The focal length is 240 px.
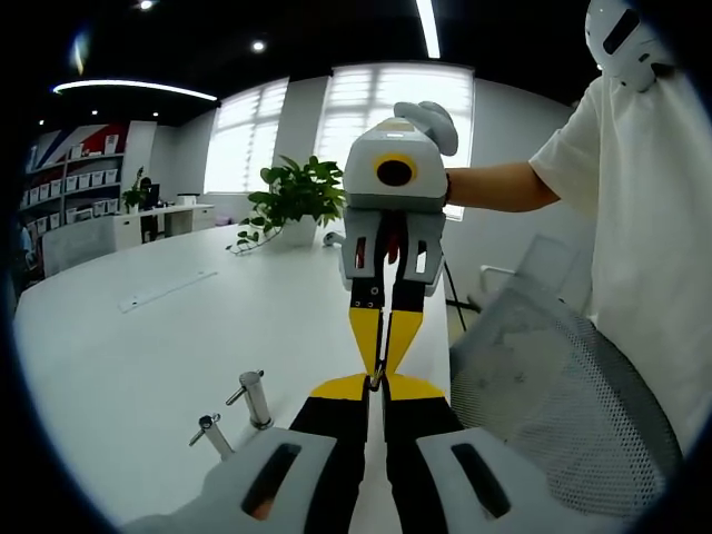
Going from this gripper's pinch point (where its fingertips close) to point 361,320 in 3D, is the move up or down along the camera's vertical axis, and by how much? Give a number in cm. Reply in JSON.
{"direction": "up", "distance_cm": 2.6}

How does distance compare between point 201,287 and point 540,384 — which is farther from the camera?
point 201,287

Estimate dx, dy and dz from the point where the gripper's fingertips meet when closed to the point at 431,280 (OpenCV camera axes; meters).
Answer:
(0.037, -0.052, 0.043)

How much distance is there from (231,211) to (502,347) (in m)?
3.78

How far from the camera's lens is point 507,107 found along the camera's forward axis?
1743 millimetres

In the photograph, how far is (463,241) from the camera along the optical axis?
2.32 metres

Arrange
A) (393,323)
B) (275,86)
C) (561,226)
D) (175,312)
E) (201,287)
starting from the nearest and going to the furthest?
(393,323), (175,312), (201,287), (561,226), (275,86)

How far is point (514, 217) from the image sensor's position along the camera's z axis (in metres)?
2.08

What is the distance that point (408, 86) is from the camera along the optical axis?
79.18 inches

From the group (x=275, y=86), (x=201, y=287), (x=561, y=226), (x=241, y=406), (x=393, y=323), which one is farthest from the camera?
(x=275, y=86)

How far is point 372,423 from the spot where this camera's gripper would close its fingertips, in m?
0.14

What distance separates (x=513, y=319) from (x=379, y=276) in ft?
0.72

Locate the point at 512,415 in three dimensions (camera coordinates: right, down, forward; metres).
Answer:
(0.159, 0.164, 0.196)

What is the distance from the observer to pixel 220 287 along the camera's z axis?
44.8cm

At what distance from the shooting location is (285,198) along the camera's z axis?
79.0cm

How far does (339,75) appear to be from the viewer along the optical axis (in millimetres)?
2163

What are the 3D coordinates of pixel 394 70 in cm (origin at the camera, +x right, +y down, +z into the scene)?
(25.3, -234.4, 199.0)

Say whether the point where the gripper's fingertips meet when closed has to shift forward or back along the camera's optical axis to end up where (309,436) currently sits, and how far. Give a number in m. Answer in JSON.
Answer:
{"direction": "back", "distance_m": 0.060}

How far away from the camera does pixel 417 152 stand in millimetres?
131

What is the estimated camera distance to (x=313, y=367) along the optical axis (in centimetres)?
28.3

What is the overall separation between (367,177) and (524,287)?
0.27 m

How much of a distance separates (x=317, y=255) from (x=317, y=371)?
575 millimetres

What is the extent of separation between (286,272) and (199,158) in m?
4.35

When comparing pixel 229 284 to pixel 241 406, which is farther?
pixel 229 284

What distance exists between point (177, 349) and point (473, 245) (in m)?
2.49

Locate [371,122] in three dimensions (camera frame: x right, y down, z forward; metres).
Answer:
(-0.019, -1.659, 2.251)

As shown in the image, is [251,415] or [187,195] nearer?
[251,415]
